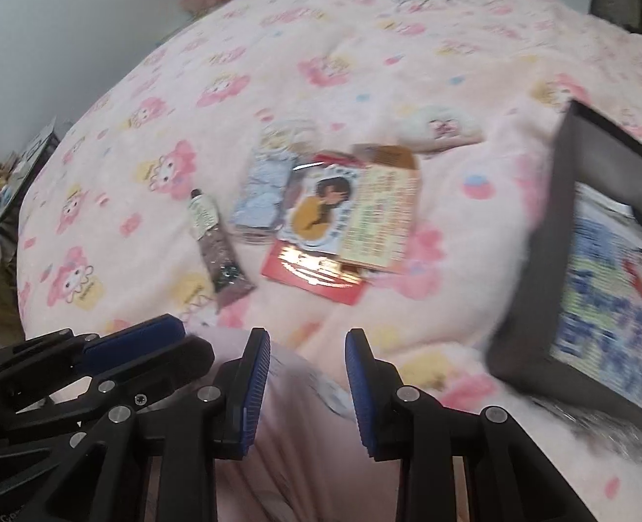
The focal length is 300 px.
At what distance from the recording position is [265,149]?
32.0 cm

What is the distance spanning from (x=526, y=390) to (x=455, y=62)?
1.329 ft

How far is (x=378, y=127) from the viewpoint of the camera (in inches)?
12.32

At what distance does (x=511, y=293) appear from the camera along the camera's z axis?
0.200 meters

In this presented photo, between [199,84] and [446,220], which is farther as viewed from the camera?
[199,84]

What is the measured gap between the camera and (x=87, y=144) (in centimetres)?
44.2

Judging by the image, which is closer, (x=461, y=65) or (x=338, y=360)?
(x=338, y=360)

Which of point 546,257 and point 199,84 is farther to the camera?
point 199,84

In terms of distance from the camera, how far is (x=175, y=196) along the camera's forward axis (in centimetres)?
32.7

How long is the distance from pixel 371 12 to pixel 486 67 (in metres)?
0.337

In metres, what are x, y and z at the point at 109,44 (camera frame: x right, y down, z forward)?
(-1.256, -1.315, 1.131)

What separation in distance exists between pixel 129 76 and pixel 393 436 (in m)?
0.916

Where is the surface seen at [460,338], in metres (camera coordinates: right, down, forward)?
(0.099, 0.055, 0.194)

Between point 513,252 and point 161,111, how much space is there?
526mm

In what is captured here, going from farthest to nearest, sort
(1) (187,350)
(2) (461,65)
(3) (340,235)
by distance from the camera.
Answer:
1. (2) (461,65)
2. (3) (340,235)
3. (1) (187,350)

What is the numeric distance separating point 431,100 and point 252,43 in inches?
14.10

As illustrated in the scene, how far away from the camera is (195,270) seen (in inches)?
11.42

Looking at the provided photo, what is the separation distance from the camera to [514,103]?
26.9 centimetres

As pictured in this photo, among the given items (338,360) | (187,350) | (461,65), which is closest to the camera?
(187,350)

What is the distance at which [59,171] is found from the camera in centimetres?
43.5

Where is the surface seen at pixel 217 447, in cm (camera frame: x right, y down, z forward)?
(-2.6, 4.8, 6.3)

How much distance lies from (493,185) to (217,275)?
26.9 cm

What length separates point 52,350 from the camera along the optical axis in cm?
9.5
